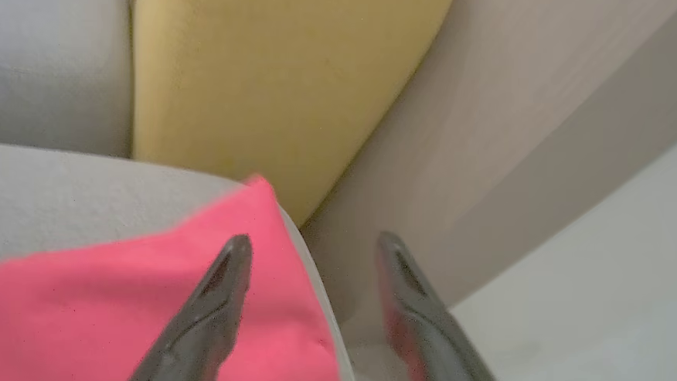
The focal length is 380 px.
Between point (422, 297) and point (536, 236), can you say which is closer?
point (422, 297)

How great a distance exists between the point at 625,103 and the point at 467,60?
6.29 inches

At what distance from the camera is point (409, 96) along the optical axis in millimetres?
518

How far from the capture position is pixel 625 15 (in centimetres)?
32.8

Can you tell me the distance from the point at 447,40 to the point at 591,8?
15.5 centimetres

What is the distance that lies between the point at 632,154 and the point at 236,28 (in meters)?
0.431

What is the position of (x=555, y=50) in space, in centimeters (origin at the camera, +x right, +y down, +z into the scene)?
(20.0, -12.9, 37.4)

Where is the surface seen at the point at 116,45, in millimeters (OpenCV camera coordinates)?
(-307, -201, 509)

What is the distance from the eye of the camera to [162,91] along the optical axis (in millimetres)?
426

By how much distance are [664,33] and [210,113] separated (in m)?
0.420

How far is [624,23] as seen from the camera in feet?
1.080

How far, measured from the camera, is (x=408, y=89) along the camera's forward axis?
1.709 feet

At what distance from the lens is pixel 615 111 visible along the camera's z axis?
36.8 cm

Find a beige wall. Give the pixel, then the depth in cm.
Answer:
(546,59), 37.9 cm

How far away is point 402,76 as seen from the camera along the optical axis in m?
0.485

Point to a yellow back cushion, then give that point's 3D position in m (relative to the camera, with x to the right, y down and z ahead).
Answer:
(275, 45), at (-0.065, -0.148, 0.392)

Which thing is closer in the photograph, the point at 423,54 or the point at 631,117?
the point at 631,117

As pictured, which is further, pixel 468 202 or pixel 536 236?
pixel 536 236

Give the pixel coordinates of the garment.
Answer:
[43,338]

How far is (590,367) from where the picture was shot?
0.495 m
